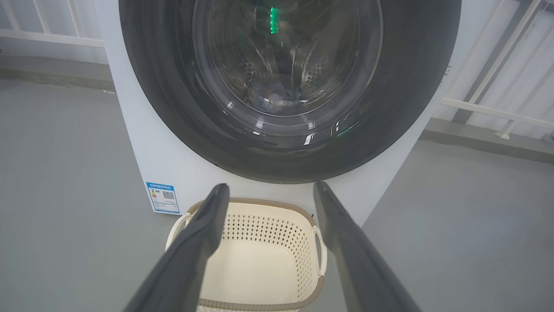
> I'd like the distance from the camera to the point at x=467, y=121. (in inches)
55.3 in
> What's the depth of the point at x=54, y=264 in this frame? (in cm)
42.9 cm
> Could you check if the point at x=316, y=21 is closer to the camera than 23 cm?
nope
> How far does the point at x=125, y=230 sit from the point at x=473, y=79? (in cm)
180.5 cm
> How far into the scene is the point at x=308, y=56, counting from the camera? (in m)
0.364 m
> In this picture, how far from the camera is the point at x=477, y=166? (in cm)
110.1 cm
